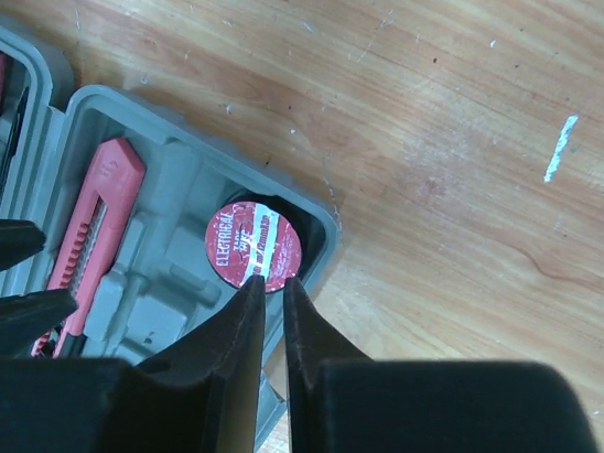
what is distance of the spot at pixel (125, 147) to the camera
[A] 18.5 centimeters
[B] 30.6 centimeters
A
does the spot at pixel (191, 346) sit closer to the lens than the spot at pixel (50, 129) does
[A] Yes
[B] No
A
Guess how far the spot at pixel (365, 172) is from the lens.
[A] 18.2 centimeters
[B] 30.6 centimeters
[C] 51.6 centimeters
A
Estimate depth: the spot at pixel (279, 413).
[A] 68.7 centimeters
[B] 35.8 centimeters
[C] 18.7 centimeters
C
